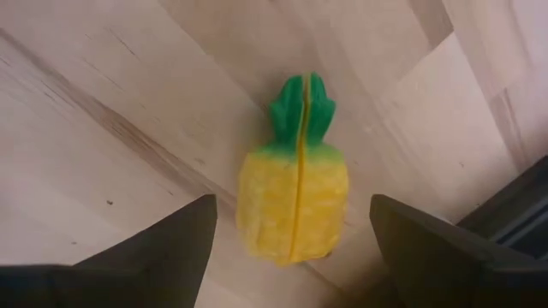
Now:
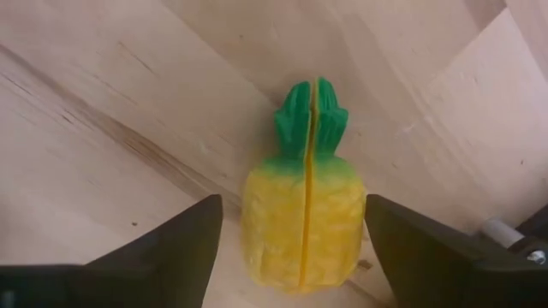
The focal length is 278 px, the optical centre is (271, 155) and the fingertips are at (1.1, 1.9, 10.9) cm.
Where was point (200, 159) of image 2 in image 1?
[179, 145]
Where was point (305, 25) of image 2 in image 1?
[283, 29]
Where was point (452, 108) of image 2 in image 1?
[406, 113]
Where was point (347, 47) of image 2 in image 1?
[318, 52]
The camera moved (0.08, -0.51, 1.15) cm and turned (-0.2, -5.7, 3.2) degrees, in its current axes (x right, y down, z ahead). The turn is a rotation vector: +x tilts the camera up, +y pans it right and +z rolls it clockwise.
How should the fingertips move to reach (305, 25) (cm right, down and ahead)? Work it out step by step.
In image 1: (283, 29)
Lens distortion: small
Corrected for the turn = (283, 29) rotated by (0.2, 5.7, -3.2) degrees = (304, 26)
Disparity in x = 304 − 305 = -1 px, too small to triangulate
Depth ≈ 10.8 cm
Right of the camera = (x − centre x) × depth / focal length = (305 − 271) × 10.8 / 278 = 1.3 cm
Down from the camera = (y − centre y) × depth / focal length = (25 − 155) × 10.8 / 278 = -5.1 cm
Offset = (right, down, depth) − fingertips = (1.3, -5.1, 10.8) − (1.1, 1.9, 10.9) = (0.2, -7.0, -0.1) cm
Is that point where the fingertips would close? no
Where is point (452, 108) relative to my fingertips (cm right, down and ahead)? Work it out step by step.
In image 1: (406, 113)
Lens distortion: small, but the parallax is too slight for a reliable depth
Depth ≈ 13.2 cm
Right of the camera = (x − centre x) × depth / focal length = (452 − 271) × 13.2 / 278 = 8.6 cm
Down from the camera = (y − centre y) × depth / focal length = (108 − 155) × 13.2 / 278 = -2.2 cm
Offset = (right, down, depth) − fingertips = (8.6, -2.2, 13.2) − (1.1, 1.9, 10.9) = (7.5, -4.1, 2.3) cm
Is that point where the fingertips would close? no
